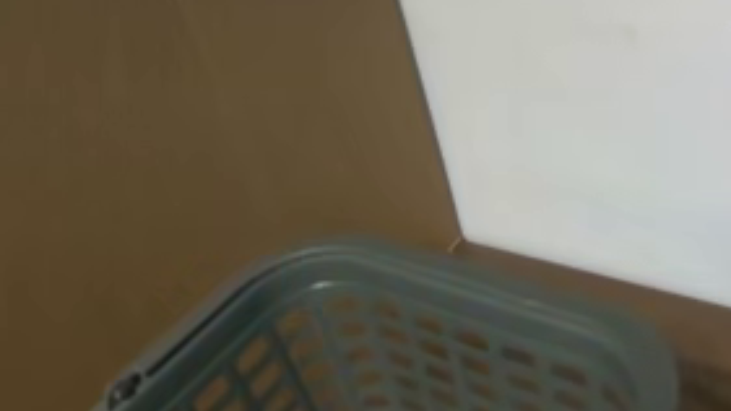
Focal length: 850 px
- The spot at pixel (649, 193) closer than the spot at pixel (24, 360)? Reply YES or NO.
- NO
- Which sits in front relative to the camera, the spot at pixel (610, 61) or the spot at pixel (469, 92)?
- the spot at pixel (610, 61)
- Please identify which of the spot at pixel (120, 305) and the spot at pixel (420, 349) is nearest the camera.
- the spot at pixel (420, 349)
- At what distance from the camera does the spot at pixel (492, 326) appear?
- 0.501 m
